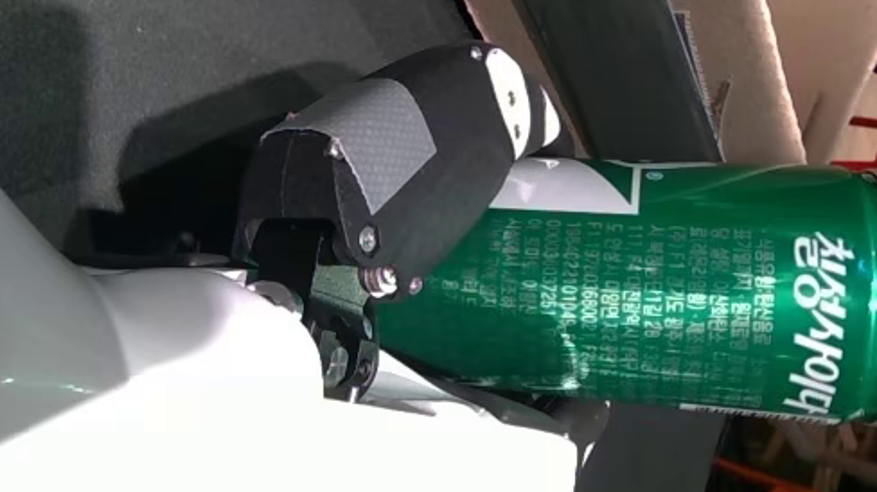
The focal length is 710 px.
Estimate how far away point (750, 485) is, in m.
1.41
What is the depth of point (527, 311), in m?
0.12
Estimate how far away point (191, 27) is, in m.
0.16
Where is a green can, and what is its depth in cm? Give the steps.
Location: (737, 289)
Endpoints: (641, 401), (663, 165)
Apparent size = sqrt((663 - 641)^2 + (401 - 165)^2) = 237 px
True size: about 4.2 cm
Depth = focal length * true size / apparent size = 710 * 4.2 / 237 = 12.6 cm
